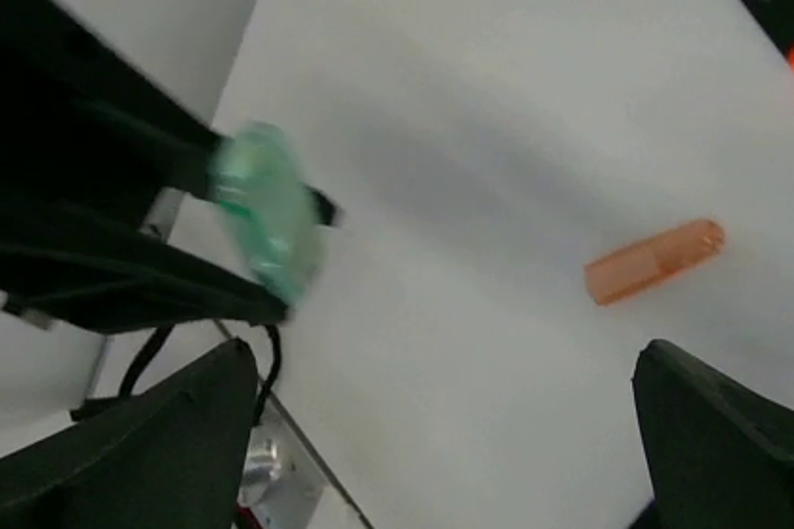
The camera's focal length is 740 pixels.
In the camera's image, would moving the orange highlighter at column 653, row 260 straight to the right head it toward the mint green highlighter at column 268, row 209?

no

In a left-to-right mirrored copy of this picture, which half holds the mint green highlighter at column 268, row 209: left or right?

right

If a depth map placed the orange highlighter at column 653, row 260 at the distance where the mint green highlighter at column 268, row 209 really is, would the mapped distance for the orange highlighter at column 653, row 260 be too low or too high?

too low

